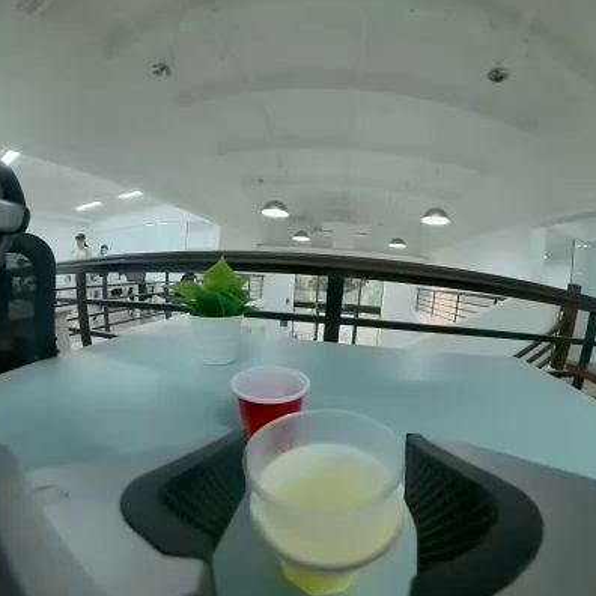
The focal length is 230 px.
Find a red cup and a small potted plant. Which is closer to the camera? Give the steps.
Red cup: pixel (268, 392), depth ≈ 23.6 cm
Small potted plant: pixel (214, 303), depth ≈ 40.3 cm
Depths: 23.6 < 40.3
Closer to the camera: red cup
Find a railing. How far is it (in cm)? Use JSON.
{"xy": [331, 265], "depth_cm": 79.5}
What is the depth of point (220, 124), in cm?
288.4
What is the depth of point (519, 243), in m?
3.012
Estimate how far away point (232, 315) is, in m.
0.423
